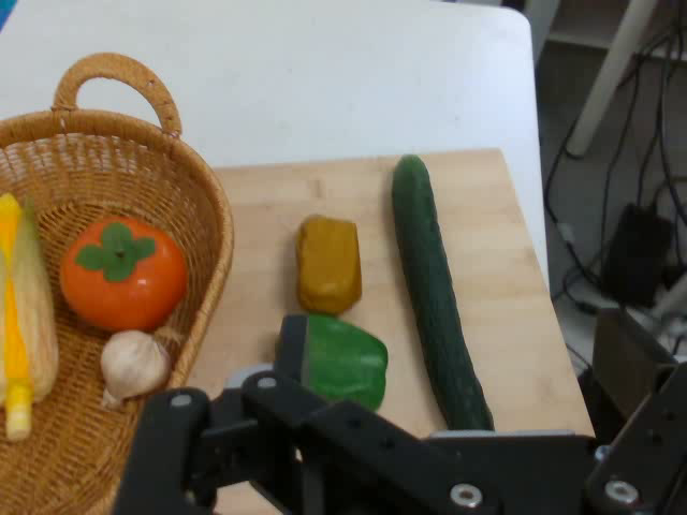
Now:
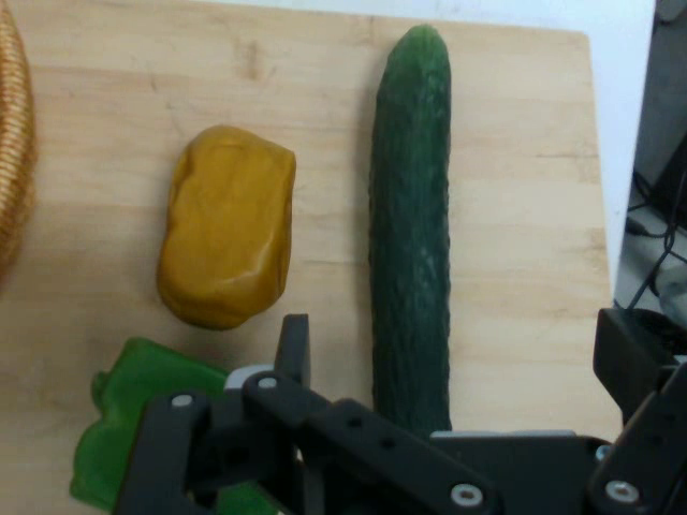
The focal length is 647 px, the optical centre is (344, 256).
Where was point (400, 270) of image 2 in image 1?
[424, 272]
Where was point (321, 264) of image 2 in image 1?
[377, 285]
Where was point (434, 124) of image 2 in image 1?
[426, 199]
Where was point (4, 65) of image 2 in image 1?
[217, 193]
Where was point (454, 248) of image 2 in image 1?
[452, 265]
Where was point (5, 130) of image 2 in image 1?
[224, 220]
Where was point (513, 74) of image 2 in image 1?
[463, 175]
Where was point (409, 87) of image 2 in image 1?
[408, 183]
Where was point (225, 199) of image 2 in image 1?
[326, 246]
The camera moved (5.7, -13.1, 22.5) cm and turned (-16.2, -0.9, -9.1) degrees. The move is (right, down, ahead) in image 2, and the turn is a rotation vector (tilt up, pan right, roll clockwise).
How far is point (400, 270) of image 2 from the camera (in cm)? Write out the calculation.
In image 1: (424, 272)
Lens distortion: small
Without the rotation = (424, 272) rotated by (16.2, 0.9, 9.1) degrees = (448, 100)
Parallax in y = 100 - 270 = -170 px
Pixels from centre = 100 - 256 = -156 px
Depth = (focal length * move down - pixels from centre * move ahead) / parallax = (647 * (-13.1) - (-156) * 22.5) / (-170) = (-8475.7 - (-3510)) / (-170) = -4965.7 / (-170) = 29.2 cm
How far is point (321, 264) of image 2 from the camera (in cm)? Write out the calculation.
In image 1: (377, 285)
Lens distortion: small
Without the rotation = (377, 285) rotated by (16.2, 0.9, 9.1) degrees = (398, 106)
Parallax in y = 106 - 264 = -158 px
Pixels from centre = 106 - 256 = -150 px
Depth = (focal length * move down - pixels from centre * move ahead) / parallax = (647 * (-13.1) - (-150) * 22.5) / (-158) = (-8475.7 - (-3375)) / (-158) = -5100.7 / (-158) = 32.3 cm
